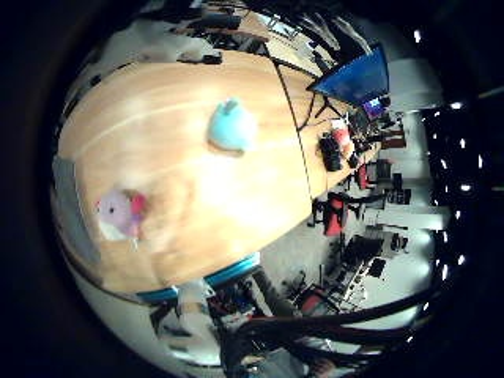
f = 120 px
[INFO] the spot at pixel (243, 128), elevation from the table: 0.090 m
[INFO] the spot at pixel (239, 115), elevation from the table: 0.093 m
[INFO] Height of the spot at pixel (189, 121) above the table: 0.000 m
